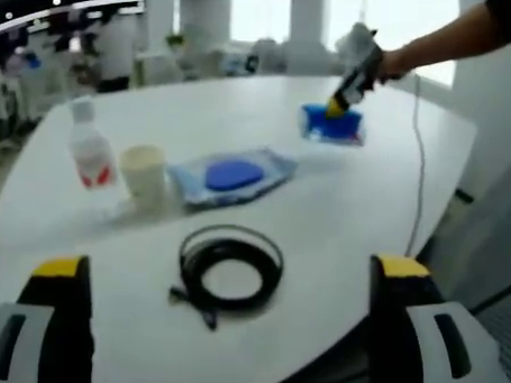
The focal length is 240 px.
Looking through the camera, the white paper cup seen at column 142, row 165 is about 0.31 metres away.
Along the camera's viewing axis, the pale blue tissue pack seen at column 279, row 170 is 0.43 metres out.
The longest visible dimension of the white paper cup seen at column 142, row 165 is 0.10 metres.
